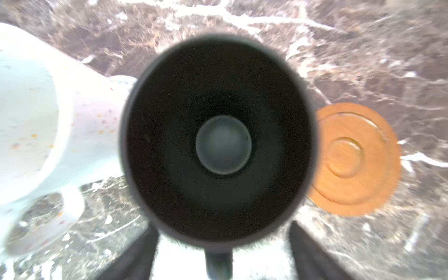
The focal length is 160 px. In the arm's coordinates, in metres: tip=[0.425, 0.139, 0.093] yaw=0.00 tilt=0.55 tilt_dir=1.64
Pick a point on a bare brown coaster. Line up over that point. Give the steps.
Bare brown coaster: at (351, 160)
Going straight down, the gripper lands at: (220, 229)
Gap right in the picture ≈ 0.133 m
Gap up in the picture ≈ 0.034 m
Picture right, in the arm's axes = (cos(yaw), sin(yaw)) = (cos(0.00), sin(0.00)) = (1.000, 0.000)
Picture up, in the arm's axes = (-sin(yaw), cos(yaw)) = (0.000, 1.000)
Move = gap right · picture right + gap up · picture up = 0.133 · (1.000, 0.000) + 0.034 · (0.000, 1.000) = (0.133, 0.034) m
Target = tip + move = (0.425, 0.139) + (0.133, 0.034) = (0.558, 0.173) m
Length of the move = √(0.133² + 0.034²) = 0.137 m
Lined up already (within 0.02 m)? 0.137 ≥ 0.02, so no
